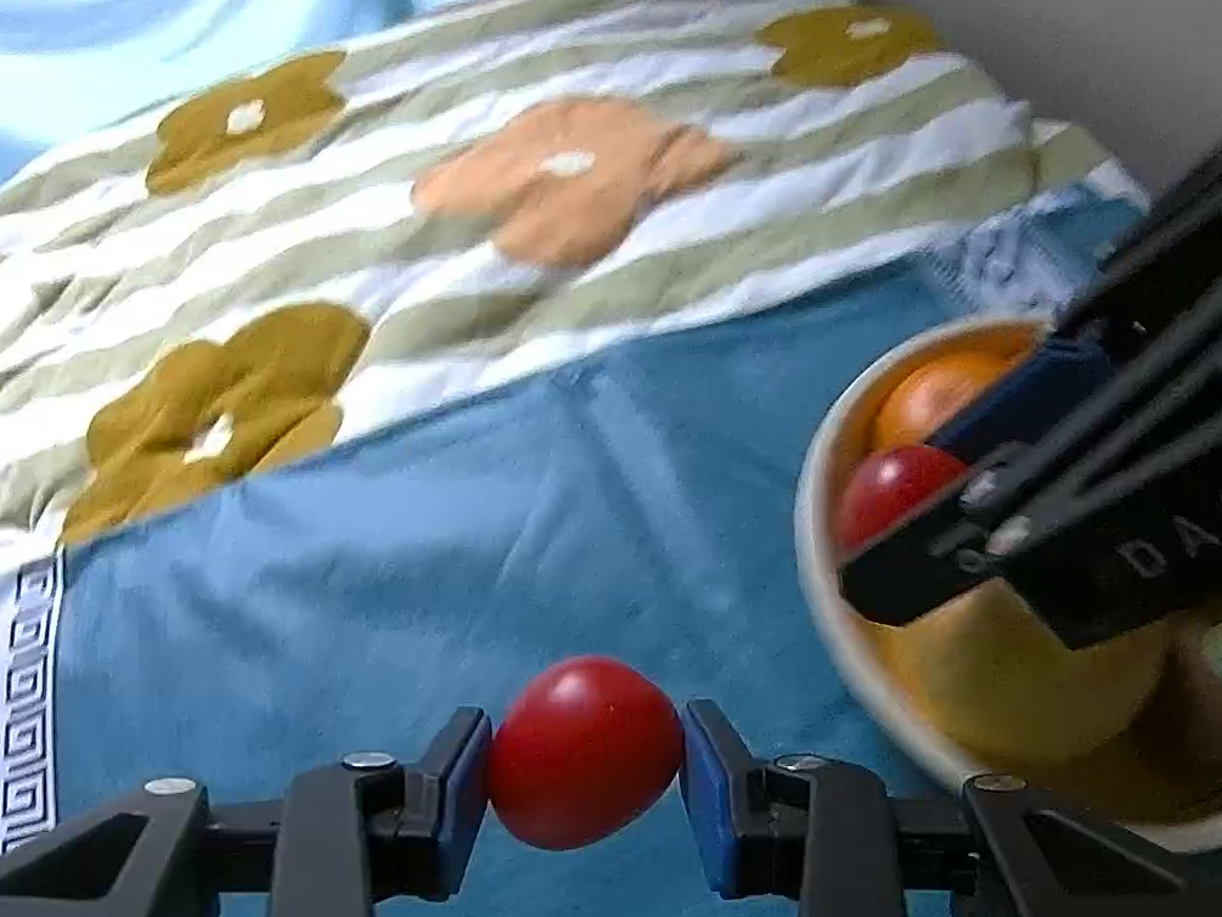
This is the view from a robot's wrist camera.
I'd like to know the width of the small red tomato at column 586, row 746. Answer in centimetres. 3.3 cm
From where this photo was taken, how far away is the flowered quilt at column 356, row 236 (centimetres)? 77.6 cm
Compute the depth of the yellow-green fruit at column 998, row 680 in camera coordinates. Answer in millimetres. 197 mm
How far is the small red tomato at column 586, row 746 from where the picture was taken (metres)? 0.137 m
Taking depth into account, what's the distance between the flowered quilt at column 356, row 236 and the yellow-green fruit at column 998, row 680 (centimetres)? 71.9 cm
